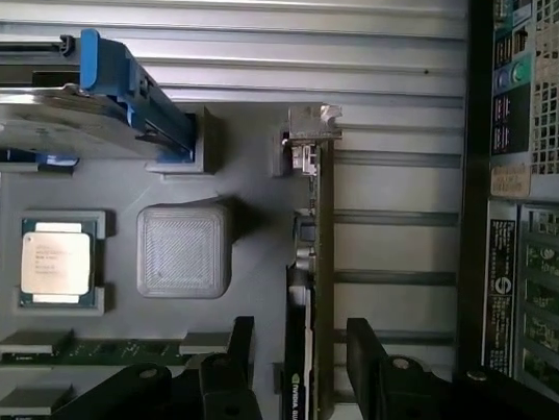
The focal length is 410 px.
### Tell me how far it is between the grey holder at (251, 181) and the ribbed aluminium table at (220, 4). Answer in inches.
Approx. 4.8 inches

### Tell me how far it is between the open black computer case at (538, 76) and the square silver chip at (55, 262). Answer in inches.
Approx. 11.5 inches

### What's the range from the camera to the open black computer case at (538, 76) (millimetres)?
Approx. 210 millimetres

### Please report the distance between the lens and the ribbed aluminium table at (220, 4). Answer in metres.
Approx. 0.275 metres

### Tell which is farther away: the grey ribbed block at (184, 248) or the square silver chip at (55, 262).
The square silver chip

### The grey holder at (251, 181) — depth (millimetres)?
Approx. 265 millimetres

